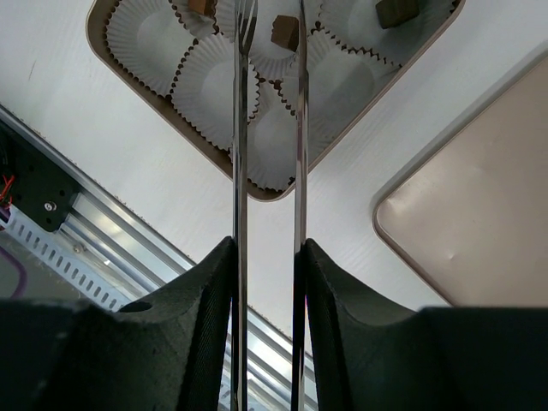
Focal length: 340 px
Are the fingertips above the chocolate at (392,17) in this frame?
No.

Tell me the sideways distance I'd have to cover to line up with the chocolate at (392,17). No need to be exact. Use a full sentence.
The arm's lateral step to align the jaws with the chocolate at (392,17) is 8 centimetres right.

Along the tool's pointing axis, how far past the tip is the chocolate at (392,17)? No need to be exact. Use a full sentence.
Depth-wise, along the approach, the chocolate at (392,17) lies in front of the fingers by 15 centimetres.

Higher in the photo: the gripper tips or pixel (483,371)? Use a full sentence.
In the photo, the gripper tips appear higher than pixel (483,371).

